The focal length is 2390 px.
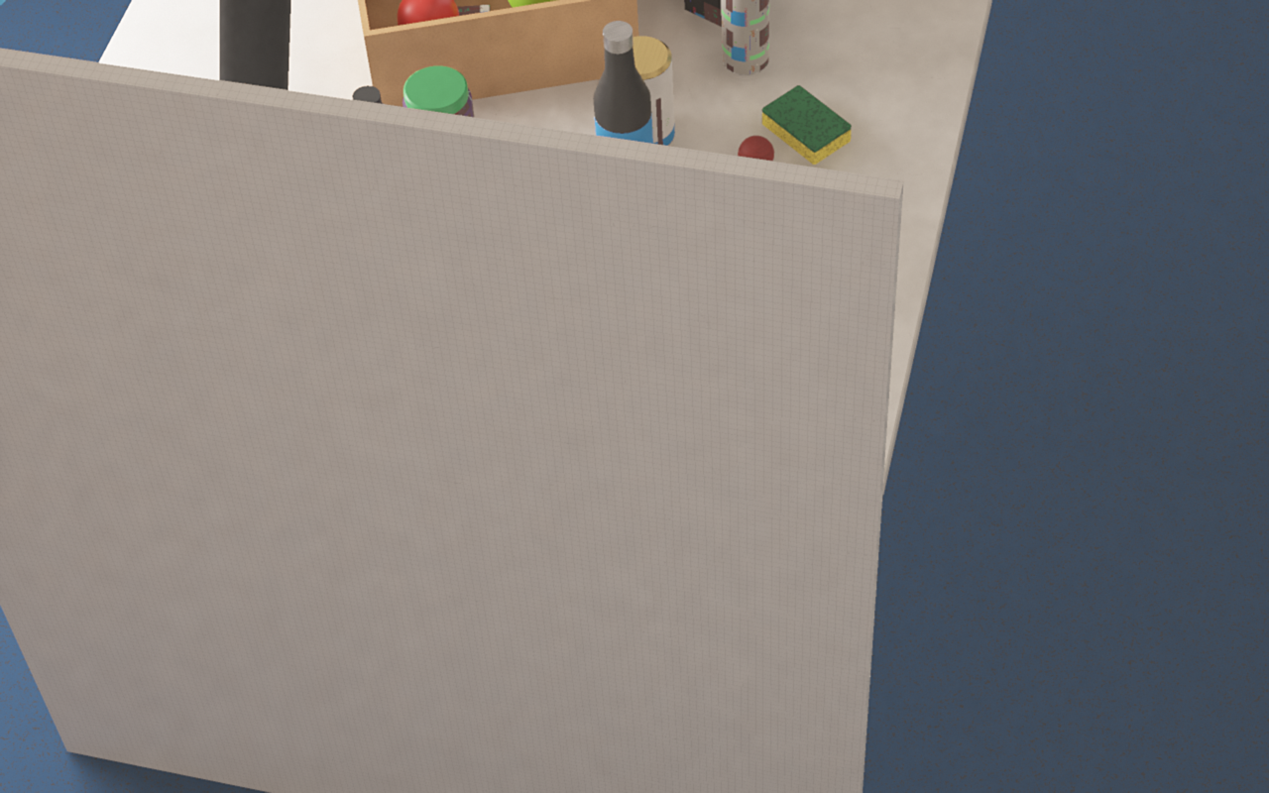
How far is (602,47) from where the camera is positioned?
265.6cm

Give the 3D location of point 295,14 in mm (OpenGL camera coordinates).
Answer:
(-394, 445, -2781)

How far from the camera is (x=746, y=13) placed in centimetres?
260.8

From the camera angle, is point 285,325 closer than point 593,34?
Yes

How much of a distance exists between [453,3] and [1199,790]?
1302mm

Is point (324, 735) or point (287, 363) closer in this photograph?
point (287, 363)

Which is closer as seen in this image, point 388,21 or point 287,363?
point 287,363

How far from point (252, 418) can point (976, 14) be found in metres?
0.980

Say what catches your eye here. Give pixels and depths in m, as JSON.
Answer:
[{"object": "ball", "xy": [756, 148], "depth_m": 2.565}]

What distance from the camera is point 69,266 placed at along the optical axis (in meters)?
2.196

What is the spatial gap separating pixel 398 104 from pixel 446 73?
181 millimetres

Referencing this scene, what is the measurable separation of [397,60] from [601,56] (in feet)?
0.751

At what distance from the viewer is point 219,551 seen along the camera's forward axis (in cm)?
253.5

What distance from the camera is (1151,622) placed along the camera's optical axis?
306.3cm

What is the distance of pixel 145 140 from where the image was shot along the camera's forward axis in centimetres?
202.8

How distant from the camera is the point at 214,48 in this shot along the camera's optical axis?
9.027 ft

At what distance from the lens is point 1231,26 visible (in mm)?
3729

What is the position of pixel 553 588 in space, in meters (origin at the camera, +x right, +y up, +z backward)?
(-0.082, -0.195, -2.431)
